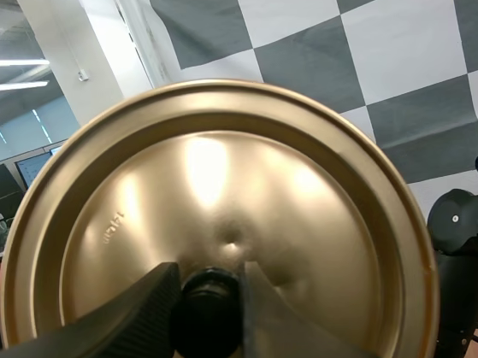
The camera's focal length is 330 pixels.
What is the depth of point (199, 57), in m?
0.643
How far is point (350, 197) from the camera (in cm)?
14.6
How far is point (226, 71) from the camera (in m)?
0.636
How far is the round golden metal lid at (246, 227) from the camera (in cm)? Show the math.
Physical size: about 17.6 cm
Opposite edges: (24, 200), (432, 251)
Apparent size = sqrt((432 - 24)^2 + (251 - 200)^2) = 411 px
Distance = focal length * physical size / apparent size = 330 * 17.6 / 411 = 14.1 cm
